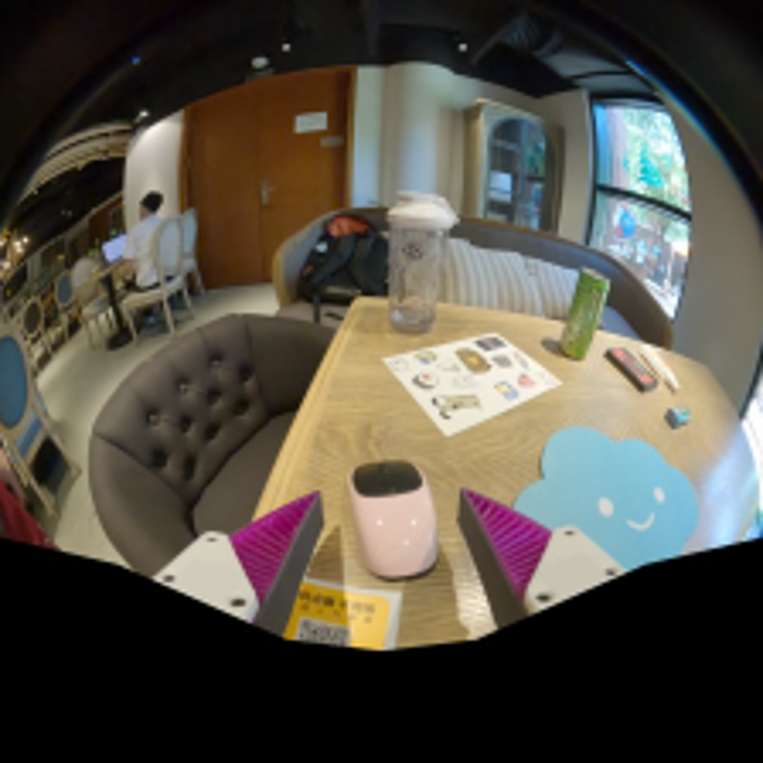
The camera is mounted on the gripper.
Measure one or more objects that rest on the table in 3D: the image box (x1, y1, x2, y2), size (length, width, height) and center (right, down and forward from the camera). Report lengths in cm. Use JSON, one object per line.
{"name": "pink computer mouse", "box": [347, 460, 439, 579], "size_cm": [9.3, 5.7, 3.2], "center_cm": [0.9, 10.4, 20.9]}

